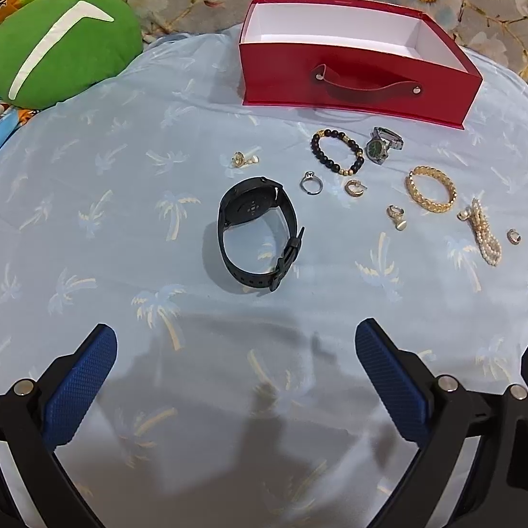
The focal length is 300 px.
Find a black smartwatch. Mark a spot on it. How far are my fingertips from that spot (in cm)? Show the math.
Where the fingertips would meet: at (232, 314), depth ~ 13.1 cm
Black smartwatch: at (256, 195), depth ~ 22.0 cm
Ahead = object depth - fingertip depth = 22.0 - 13.1 = 8.9 cm
Right of the fingertips ~ 1.7 cm
Down from the fingertips ~ -6.7 cm
Distance = sqrt(ahead**2 + right**2 + down**2) = sqrt(8.9**2 + 1.7**2 + (-6.7)**2) = 11.3 cm
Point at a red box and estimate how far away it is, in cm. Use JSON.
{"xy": [309, 50], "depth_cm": 28.1}
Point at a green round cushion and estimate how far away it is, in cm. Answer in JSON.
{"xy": [72, 39], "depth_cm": 43.4}
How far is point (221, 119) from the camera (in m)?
0.34
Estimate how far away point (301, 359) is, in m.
0.18
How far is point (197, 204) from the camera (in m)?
0.26
